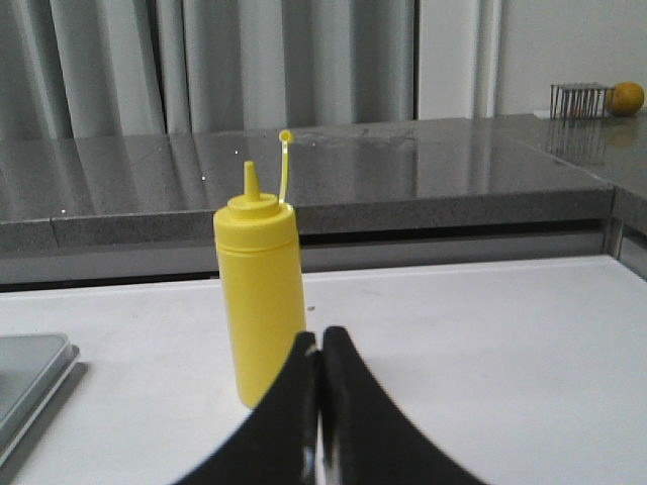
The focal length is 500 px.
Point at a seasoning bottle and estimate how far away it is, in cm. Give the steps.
Position in the image: (261, 288)
Edges: (220, 273), (300, 267)
Apparent size = √((300 − 220)² + (273 − 267)²) = 80 px
Physical size ≈ 6.0 cm
Distance = focal length × physical size ÷ apparent size = 500 × 6.0 ÷ 80 = 37.5 cm
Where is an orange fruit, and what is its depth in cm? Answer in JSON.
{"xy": [626, 97], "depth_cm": 102.5}
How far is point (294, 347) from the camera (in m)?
0.101
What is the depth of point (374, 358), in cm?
46.3
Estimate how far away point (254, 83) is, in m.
1.202
